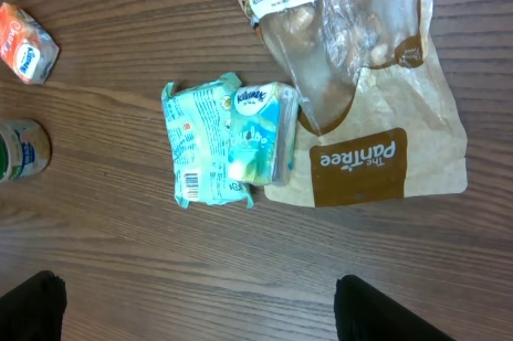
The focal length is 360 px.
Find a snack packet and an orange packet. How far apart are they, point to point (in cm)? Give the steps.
Snack packet: at (196, 107), depth ≈ 30.4 cm
Orange packet: at (19, 40), depth ≈ 37.1 cm
Offset across the image ≈ 20.3 cm
Depth offset = 37.1 - 30.4 = 6.7 cm
Total distance = sqrt(offset across the image^2 + depth offset^2) = sqrt(20.3^2 + 6.7^2) = 21.4 cm
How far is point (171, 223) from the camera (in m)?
0.375
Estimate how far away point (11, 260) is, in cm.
48.8
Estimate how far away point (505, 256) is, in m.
0.266
